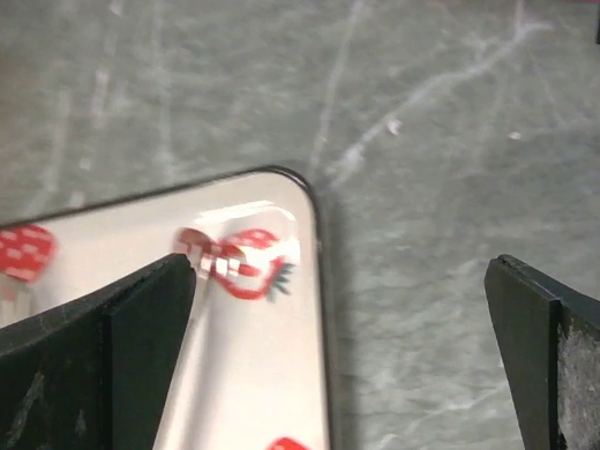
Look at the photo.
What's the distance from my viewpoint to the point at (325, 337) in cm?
28.6 centimetres
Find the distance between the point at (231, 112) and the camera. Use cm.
37.9 centimetres
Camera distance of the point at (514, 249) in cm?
26.9 centimetres
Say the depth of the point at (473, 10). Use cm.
32.0 centimetres
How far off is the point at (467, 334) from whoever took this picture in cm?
26.8 centimetres
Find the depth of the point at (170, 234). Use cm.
36.8 centimetres
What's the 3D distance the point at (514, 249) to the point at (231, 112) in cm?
22.5 centimetres
